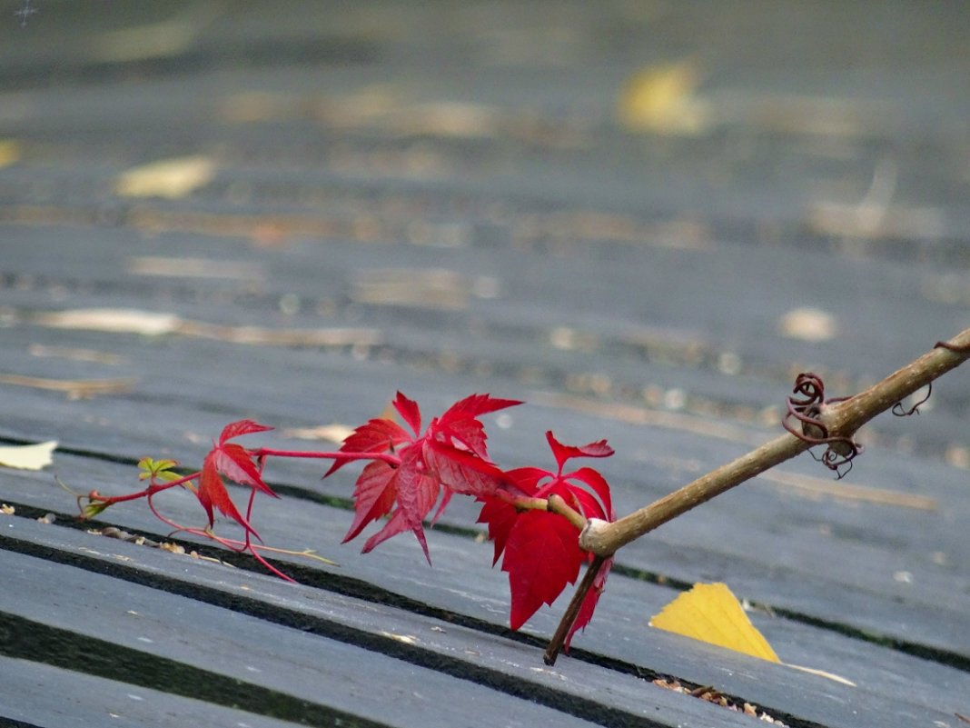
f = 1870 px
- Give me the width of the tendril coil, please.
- Approximately 0.5 inches.
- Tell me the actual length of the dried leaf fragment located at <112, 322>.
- Best guess, 2.1 inches.
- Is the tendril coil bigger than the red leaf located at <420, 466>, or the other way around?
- The red leaf, at its longest.
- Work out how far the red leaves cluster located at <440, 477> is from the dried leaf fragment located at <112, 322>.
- Looks like 12.0 inches.
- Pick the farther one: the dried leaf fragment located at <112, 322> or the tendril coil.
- It's the dried leaf fragment.
